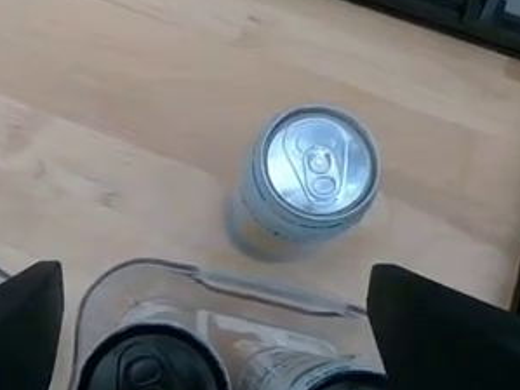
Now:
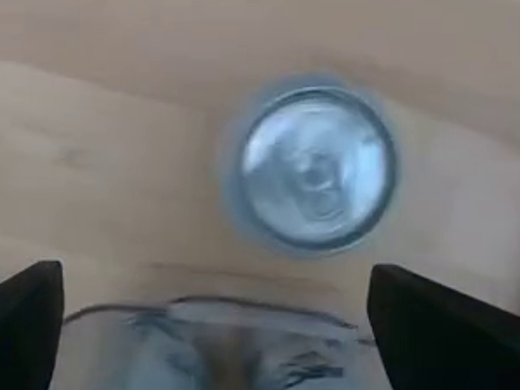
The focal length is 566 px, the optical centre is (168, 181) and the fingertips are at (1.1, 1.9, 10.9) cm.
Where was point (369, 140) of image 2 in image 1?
[357, 143]
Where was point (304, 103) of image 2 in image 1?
[306, 118]
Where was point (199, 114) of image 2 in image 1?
[212, 178]
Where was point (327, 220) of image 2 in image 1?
[327, 197]
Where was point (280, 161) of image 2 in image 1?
[292, 152]
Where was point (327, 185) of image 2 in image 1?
[327, 170]
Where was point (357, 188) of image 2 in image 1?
[349, 173]
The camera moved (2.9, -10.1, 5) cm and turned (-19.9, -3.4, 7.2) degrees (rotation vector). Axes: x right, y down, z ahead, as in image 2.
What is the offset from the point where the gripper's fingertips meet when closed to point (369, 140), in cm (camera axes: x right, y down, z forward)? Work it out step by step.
In image 1: (357, 143)
Lens distortion: small
With the camera's turn undone = (357, 143) rotated by (19.9, 3.4, -7.2) degrees = (396, -101)
Shift in y = -101 − 140 = -241 px
Pixels from centre = -101 − 181 = -282 px
Depth = (focal length × move down − pixels from centre × move ahead) / shift = (566 × (-10.1) − (-282) × 5) / (-241) = (-5716.6 − (-1410)) / (-241) = -4306.6 / (-241) = 17.9 cm
Right of the camera = (x − centre x) × depth / focal length = (369 − 168) × 17.9 / 566 = 6.4 cm
Down from the camera = (y − centre y) × depth / focal length = (140 − 181) × 17.9 / 566 = -1.3 cm
Offset = (right, down, depth) − fingertips = (6.4, -1.3, 17.9) − (1.1, 1.9, 10.9) = (5.3, -3.2, 7.0) cm
Between the fingers? no
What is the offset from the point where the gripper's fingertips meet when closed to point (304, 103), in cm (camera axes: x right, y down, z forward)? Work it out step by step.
In image 1: (306, 118)
Lens distortion: small
With the camera's turn undone = (306, 118) rotated by (19.9, 3.4, -7.2) degrees = (337, -123)
Shift in y = -123 − 103 = -226 px
Pixels from centre = -123 − 181 = -304 px
Depth = (focal length × move down − pixels from centre × move ahead) / shift = (566 × (-10.1) − (-304) × 5) / (-226) = (-5716.6 − (-1520)) / (-226) = -4196.6 / (-226) = 18.6 cm
Right of the camera = (x − centre x) × depth / focal length = (304 − 168) × 18.6 / 566 = 4.5 cm
Down from the camera = (y − centre y) × depth / focal length = (103 − 181) × 18.6 / 566 = -2.6 cm
Offset = (right, down, depth) − fingertips = (4.5, -2.6, 18.6) − (1.1, 1.9, 10.9) = (3.4, -4.5, 7.7) cm
Between the fingers? no
